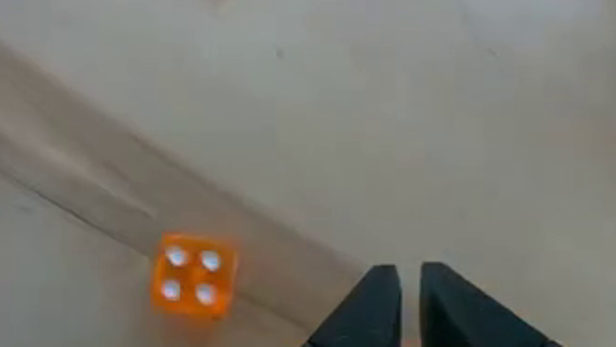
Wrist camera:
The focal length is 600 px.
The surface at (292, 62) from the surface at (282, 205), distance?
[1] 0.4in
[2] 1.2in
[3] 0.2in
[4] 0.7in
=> 2
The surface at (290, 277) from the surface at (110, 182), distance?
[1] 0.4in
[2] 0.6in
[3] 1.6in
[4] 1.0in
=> 3
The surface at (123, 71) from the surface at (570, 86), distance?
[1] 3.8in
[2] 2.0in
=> 1
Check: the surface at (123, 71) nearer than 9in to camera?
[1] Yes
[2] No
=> 1
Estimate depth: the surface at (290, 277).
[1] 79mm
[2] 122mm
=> 2
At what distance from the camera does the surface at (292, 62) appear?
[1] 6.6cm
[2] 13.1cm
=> 2
